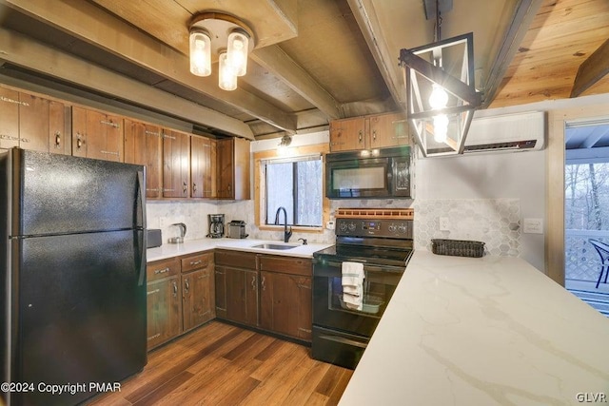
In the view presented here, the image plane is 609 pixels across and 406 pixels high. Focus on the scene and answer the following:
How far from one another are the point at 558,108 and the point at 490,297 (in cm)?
183

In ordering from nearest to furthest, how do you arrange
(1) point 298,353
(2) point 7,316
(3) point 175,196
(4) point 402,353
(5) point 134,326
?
1. (4) point 402,353
2. (2) point 7,316
3. (5) point 134,326
4. (1) point 298,353
5. (3) point 175,196

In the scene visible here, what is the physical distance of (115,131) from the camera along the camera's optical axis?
7.63ft

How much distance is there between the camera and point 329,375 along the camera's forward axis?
2.10 m

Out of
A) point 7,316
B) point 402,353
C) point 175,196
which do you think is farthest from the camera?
point 175,196

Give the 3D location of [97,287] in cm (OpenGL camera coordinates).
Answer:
(-142, -58, -177)

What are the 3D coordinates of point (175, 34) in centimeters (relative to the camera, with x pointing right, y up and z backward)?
(-65, 85, -130)

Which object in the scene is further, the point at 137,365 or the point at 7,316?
the point at 137,365

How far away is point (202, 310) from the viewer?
9.21ft

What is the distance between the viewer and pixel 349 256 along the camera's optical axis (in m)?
2.26

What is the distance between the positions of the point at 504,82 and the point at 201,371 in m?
3.38

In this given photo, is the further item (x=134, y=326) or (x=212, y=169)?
(x=212, y=169)

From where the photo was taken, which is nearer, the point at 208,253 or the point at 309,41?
the point at 309,41

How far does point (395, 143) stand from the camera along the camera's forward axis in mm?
2383

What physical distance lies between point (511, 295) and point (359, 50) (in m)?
1.73

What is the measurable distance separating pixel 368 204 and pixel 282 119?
4.55 feet

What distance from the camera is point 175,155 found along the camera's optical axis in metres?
2.86

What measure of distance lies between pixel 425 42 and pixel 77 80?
248 centimetres

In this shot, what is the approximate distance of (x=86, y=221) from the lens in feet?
5.63

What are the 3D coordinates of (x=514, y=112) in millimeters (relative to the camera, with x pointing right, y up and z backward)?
(1751, 755, -2148)

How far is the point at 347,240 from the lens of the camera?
9.10ft

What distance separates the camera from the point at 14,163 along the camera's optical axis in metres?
1.45

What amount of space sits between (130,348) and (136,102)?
80.2 inches
